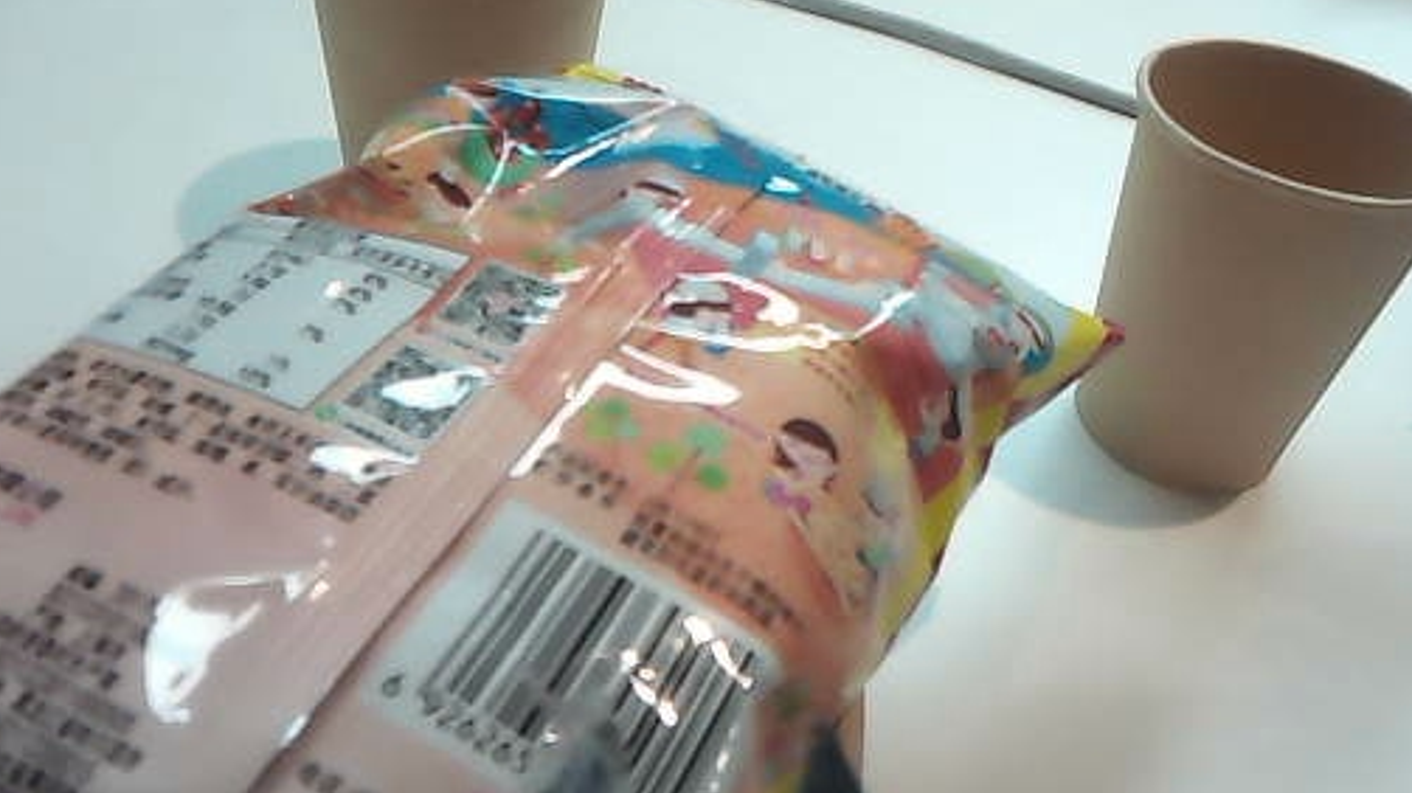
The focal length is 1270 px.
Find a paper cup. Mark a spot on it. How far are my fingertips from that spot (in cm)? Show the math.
Where the fingertips would meet: at (708, 770), depth ≈ 9.5 cm
Paper cup: at (1289, 184), depth ≈ 25.5 cm
Ahead = object depth − fingertip depth = 25.5 − 9.5 = 16.0 cm
Right of the fingertips ≈ 10.0 cm
Down from the fingertips ≈ -5.3 cm
Straight-line distance = √(ahead² + right² + down²) = √(16.0² + 10.0² + (-5.3)²) = 19.6 cm
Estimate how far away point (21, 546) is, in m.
0.129
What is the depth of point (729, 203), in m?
0.187
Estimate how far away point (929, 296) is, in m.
0.188
